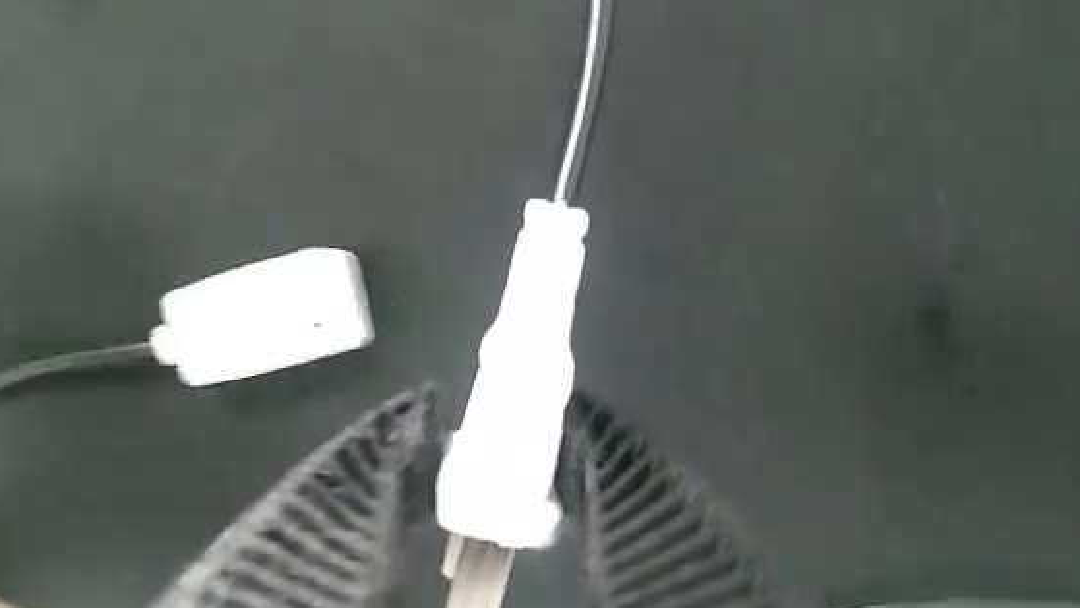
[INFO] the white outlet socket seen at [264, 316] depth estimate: 24.1 centimetres
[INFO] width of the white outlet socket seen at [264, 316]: 3.0 centimetres
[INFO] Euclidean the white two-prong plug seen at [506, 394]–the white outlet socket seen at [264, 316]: 14.3 centimetres
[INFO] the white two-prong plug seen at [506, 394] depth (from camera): 11.7 centimetres
